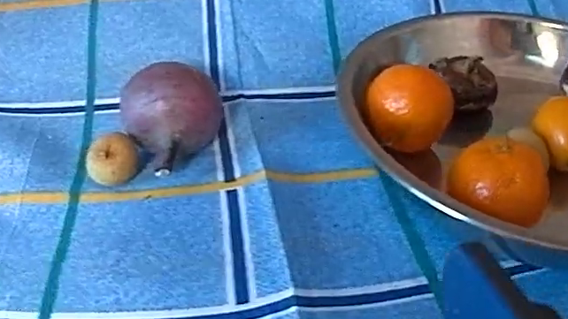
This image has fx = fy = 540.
Query: For the purple-red fruit located at [171, 106] to reach the small yellow fruit located at [111, 158], which vertical direction in the image does it need to move? Return JSON.
Result: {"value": "down"}
Query: Is the purple-red fruit located at [171, 106] too big across to fit between gripper fingers set to 20 millimeters? Return JSON.
Result: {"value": true}
